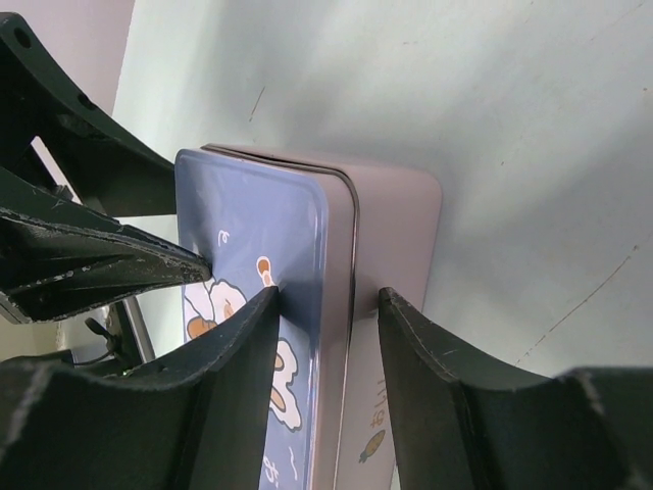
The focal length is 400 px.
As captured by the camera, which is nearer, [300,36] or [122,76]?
[300,36]

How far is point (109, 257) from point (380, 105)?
5.58 inches

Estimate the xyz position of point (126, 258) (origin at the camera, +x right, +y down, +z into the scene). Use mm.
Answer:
(-91, 5, 176)

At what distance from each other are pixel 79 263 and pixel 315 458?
5.08 inches

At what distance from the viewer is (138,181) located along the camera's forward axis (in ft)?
0.700

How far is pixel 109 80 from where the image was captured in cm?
47.8

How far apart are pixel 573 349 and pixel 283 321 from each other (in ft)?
0.343

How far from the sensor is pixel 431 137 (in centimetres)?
17.3

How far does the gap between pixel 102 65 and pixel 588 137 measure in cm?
51.6

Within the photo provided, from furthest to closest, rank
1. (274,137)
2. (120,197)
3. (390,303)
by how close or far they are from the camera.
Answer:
(274,137) → (120,197) → (390,303)

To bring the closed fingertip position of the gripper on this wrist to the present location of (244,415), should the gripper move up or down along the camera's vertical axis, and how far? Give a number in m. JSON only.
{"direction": "down", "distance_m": 0.021}

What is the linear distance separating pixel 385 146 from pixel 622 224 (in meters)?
0.103

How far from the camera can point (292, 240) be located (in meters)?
0.140

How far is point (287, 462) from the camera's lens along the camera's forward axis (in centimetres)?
16.8

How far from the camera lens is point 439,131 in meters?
0.170

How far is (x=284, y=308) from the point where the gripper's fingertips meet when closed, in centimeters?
1.8

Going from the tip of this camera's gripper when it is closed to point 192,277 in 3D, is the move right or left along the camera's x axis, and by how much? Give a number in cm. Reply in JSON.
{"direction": "left", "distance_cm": 6.6}

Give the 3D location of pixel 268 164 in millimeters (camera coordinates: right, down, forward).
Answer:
(-23, -31, 150)

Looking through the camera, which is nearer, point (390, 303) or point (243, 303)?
point (390, 303)

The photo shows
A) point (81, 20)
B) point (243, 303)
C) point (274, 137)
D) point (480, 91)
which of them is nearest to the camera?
point (480, 91)

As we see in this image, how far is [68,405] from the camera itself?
3.6 cm

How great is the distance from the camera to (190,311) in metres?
0.220

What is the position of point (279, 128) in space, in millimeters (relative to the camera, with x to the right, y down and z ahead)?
(-33, -75, 252)

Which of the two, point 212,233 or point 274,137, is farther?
point 274,137

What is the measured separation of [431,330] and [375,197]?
56 millimetres

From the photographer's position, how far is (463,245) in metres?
0.165

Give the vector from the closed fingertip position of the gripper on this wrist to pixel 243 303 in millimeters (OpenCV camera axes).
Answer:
(-38, 8, 28)
